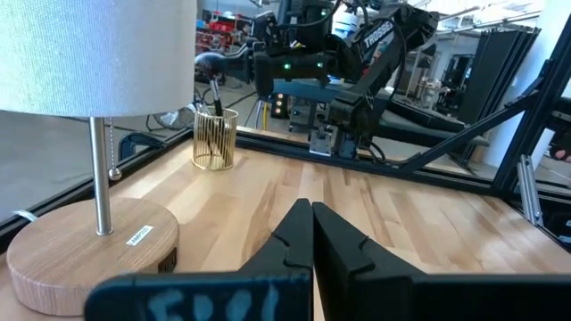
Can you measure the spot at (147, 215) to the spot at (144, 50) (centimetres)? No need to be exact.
19 cm
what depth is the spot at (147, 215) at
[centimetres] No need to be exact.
31 cm
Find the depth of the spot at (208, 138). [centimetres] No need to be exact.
53 cm
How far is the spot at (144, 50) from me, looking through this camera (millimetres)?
187 mm
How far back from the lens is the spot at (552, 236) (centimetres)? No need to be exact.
50 cm
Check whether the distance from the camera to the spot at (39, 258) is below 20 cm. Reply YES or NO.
NO
